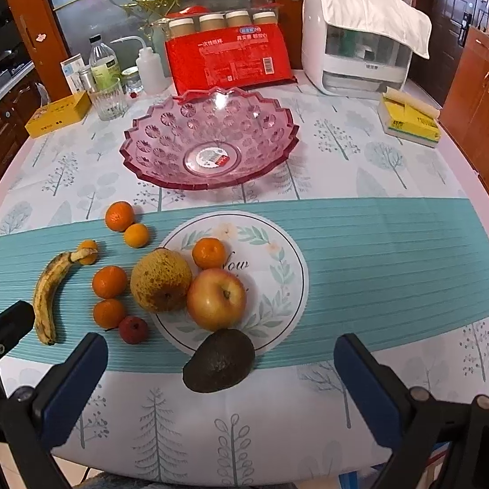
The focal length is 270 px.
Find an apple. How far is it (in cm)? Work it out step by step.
Position in the image: (216, 294)
Opposite edges: (202, 327), (230, 273)
Apparent size = sqrt((230 - 202)^2 + (327 - 273)^2) = 61 px
Physical size ≈ 6.2 cm
Depth = focal length * physical size / apparent size = 270 * 6.2 / 61 = 27.4 cm
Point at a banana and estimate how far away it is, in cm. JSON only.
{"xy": [58, 268], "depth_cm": 32.6}
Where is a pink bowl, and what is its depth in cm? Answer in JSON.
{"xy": [216, 139], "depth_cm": 46.3}
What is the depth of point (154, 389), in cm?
27.5
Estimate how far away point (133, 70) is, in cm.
56.7
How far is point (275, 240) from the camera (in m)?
0.35
